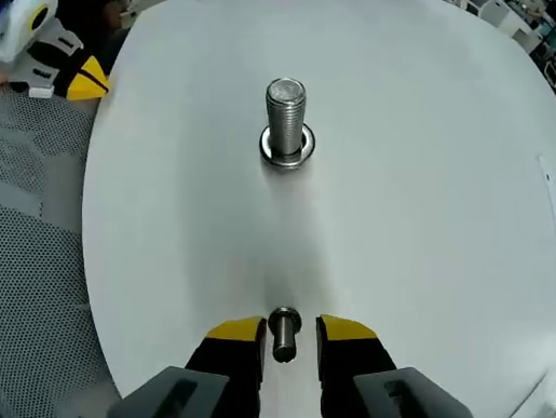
Q1. How far does the spot at <333, 271> sit from the spot at <132, 256>? (Unit: meters) Roughly is fine. Just the number.
A1. 0.15

Q2. please estimate depth for the spot at <132, 256>
(Unit: meters) Roughly is fine. Just the number.
A2. 0.15

Q3. Is the spot at <402, 99> more remote from the camera than the spot at <333, 271>?
A3. yep

Q4. What's the camera's distance to the spot at <194, 217>? (Unit: meters) Roughly is fine. Just the number.
A4. 0.15

Q5. Tell me how far into the scene the spot at <172, 189> sits, measured from the camera. (Unit: meters) Roughly is fine. Just the number.
A5. 0.16

Q6. The spot at <126, 170>: more than 0.09 m from the lens or not?
A6. yep

